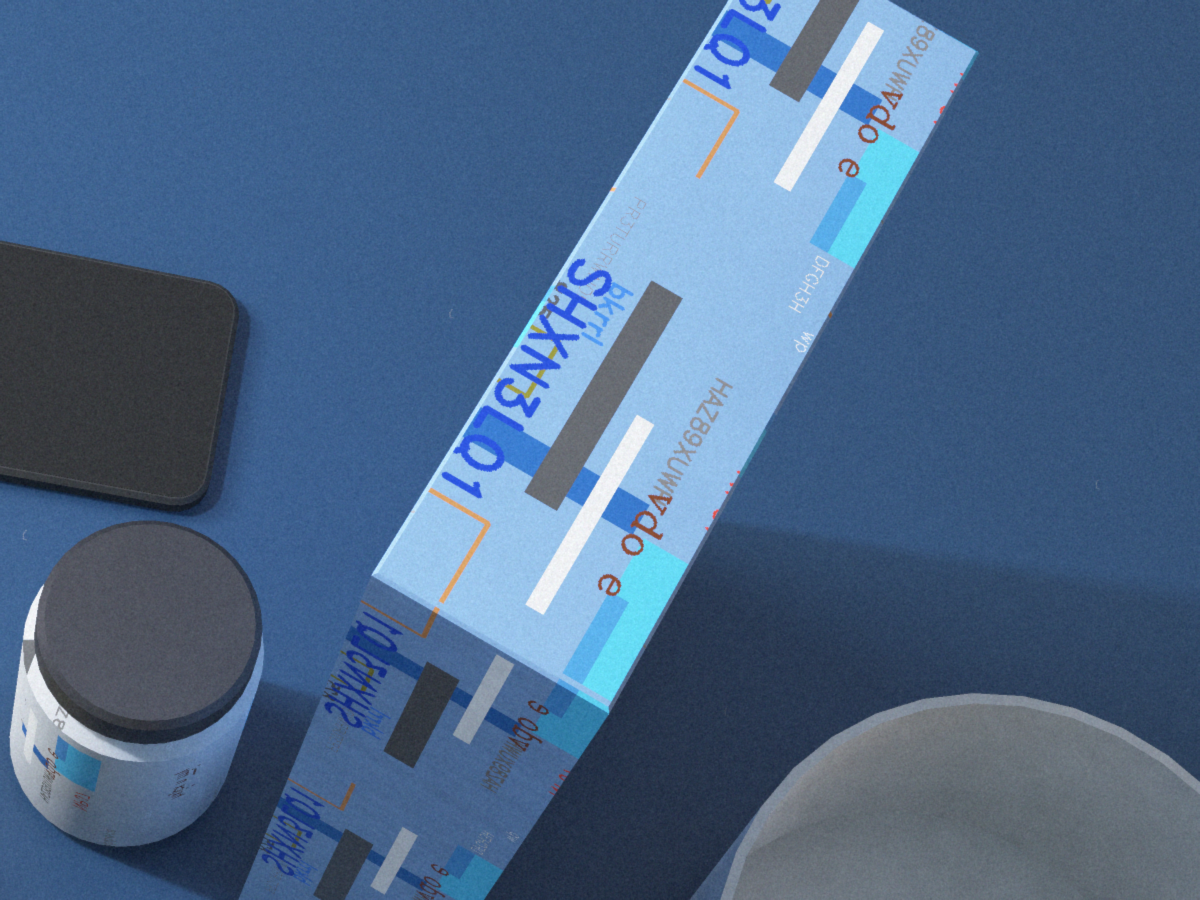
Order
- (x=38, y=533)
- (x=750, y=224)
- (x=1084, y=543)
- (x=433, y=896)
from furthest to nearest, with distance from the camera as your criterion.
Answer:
(x=1084, y=543), (x=38, y=533), (x=433, y=896), (x=750, y=224)

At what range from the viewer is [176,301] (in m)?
0.929

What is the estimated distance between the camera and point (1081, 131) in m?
1.040

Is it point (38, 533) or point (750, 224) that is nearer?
point (750, 224)

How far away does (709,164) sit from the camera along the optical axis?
635mm

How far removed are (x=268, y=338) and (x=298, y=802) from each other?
0.874 feet

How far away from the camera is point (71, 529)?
900 millimetres

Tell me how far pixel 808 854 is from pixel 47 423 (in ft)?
0.857

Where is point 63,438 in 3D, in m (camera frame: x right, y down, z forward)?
(-0.160, -0.003, 0.902)

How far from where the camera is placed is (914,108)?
652mm

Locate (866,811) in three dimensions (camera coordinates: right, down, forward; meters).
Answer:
(0.081, 0.109, 0.914)

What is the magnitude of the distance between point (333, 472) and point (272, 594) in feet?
0.147

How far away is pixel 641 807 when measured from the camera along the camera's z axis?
904 mm

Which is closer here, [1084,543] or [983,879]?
[983,879]

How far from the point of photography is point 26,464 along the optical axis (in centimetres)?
89.6

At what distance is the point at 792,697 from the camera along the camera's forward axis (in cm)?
92.9

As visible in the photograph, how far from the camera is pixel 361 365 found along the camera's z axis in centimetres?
94.3

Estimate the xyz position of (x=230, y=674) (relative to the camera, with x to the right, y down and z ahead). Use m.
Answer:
(-0.096, 0.058, 0.784)

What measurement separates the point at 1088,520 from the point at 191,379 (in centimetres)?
29.1

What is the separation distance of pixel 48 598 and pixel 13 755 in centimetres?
9.1

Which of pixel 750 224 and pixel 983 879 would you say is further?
pixel 983 879

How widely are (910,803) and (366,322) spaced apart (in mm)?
225

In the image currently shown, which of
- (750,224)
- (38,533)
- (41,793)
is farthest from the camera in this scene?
(38,533)
